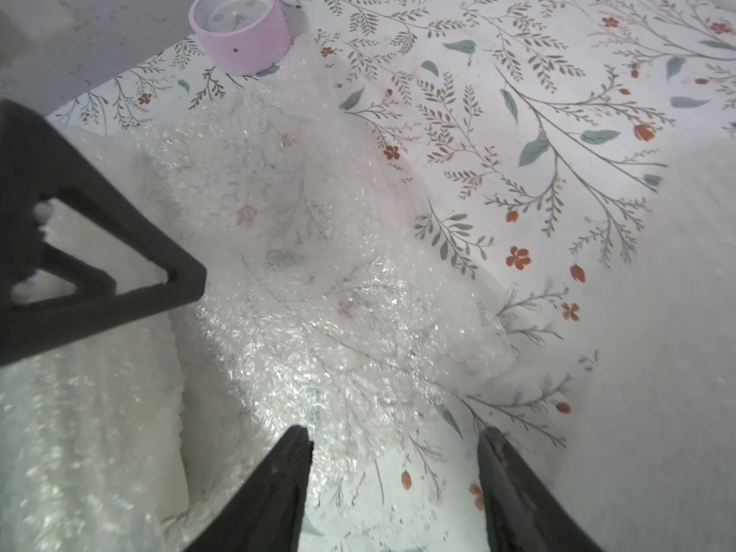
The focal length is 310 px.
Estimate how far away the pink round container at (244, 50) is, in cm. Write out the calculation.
Real size: about 8.2 cm
Edges: (198, 37), (290, 37)
Size in the image = 290 - 198 = 92 px
Depth = focal length * real size / size in the image = 310 * 8.2 / 92 = 27.6 cm
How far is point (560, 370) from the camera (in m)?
0.189
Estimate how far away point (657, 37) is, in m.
0.285
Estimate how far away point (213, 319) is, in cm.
21.6
